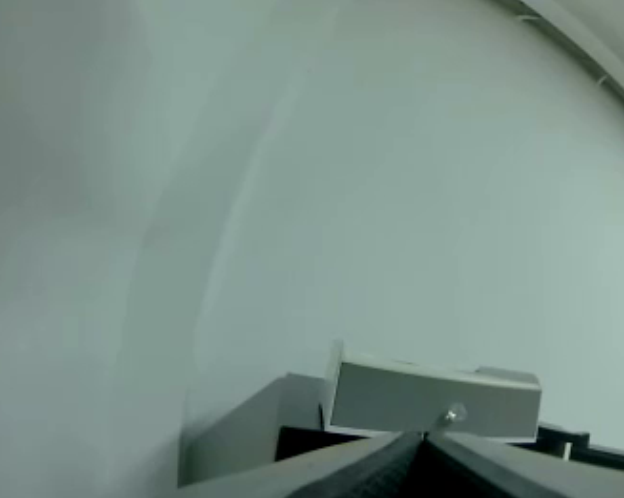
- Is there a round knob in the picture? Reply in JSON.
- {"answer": "yes"}
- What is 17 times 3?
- 51
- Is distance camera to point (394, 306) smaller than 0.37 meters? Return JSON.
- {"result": false}
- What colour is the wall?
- Pale greenish grey
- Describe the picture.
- A gripper's jaws at the bottom edge point towards a grey, drawer-like front with a small shiny knob, with a large plain pale wall behind it.
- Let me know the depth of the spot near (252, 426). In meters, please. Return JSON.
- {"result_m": 0.537}
